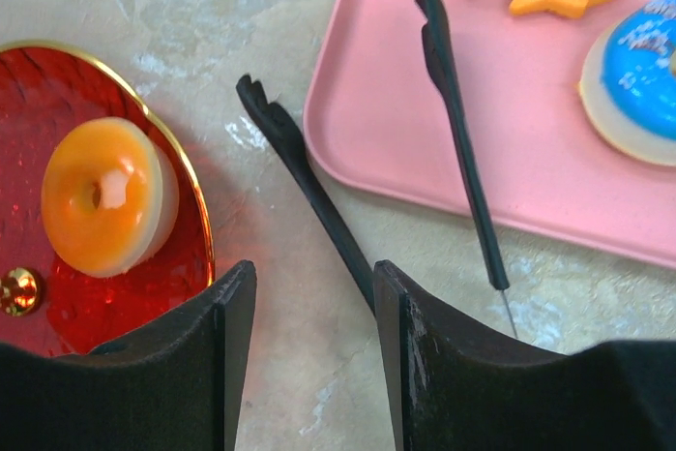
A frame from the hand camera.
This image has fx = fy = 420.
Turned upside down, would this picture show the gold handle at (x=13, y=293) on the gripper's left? no
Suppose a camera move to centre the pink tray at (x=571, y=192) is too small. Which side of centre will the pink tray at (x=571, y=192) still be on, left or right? right
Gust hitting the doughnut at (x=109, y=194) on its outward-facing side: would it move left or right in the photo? right
